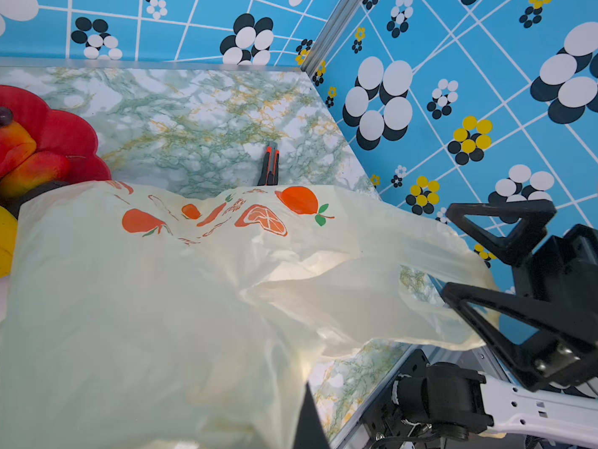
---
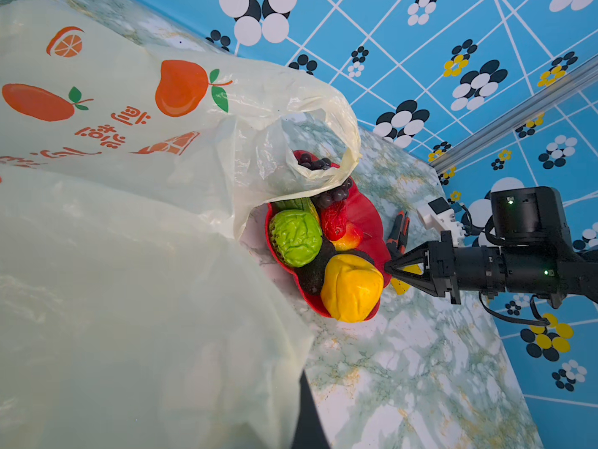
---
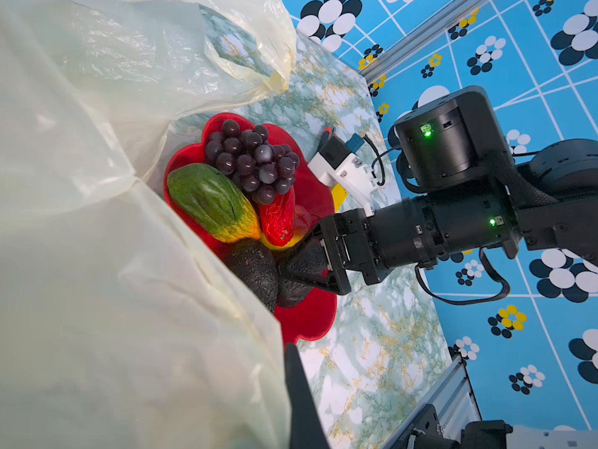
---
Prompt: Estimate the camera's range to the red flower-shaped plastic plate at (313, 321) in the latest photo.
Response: 12.9 in

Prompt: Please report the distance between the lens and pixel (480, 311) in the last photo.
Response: 27.2 in

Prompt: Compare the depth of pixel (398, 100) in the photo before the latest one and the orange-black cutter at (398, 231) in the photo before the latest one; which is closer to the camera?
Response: the orange-black cutter at (398, 231) in the photo before the latest one

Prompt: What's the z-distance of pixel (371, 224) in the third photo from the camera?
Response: 11.1 in

